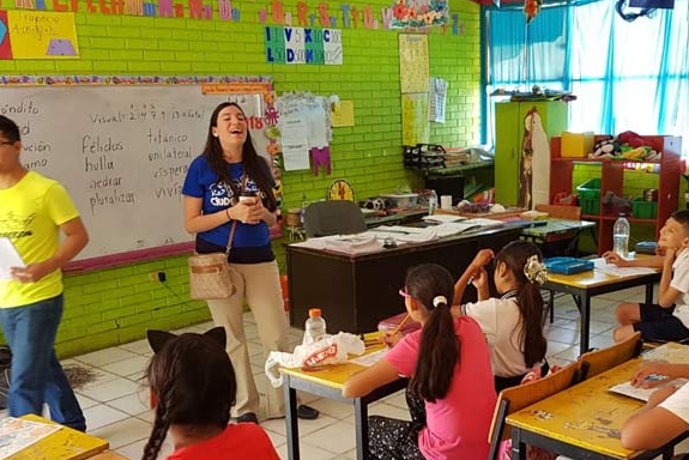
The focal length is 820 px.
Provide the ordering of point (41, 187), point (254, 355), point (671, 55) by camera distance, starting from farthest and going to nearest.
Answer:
point (671, 55), point (254, 355), point (41, 187)

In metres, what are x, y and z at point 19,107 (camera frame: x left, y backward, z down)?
(2.08, -5.46, -0.78)

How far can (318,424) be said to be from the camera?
4.38 metres

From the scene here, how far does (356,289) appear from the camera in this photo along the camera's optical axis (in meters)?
5.50

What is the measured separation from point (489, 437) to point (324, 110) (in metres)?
5.15

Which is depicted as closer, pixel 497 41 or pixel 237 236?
pixel 237 236

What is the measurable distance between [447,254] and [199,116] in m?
2.18

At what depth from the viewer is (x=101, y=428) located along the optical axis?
4488 mm

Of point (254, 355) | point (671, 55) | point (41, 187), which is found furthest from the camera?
point (671, 55)

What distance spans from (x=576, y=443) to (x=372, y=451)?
937mm

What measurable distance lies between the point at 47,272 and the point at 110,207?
2.40m

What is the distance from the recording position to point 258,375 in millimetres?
5242

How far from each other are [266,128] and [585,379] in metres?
4.69

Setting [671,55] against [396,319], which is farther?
[671,55]

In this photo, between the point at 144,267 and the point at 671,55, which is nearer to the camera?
the point at 144,267

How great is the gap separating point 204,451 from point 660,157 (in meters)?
6.98

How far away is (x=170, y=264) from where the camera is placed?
646 centimetres

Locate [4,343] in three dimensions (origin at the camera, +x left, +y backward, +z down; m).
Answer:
(2.21, -5.42, 0.74)

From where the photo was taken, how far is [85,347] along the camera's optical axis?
595 cm

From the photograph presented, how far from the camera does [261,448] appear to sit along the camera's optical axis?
184 centimetres

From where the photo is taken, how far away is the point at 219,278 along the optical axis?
408 centimetres

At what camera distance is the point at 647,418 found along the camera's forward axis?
2018 millimetres

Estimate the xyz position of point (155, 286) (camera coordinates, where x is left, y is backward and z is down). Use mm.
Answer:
(1445, -6359, 439)
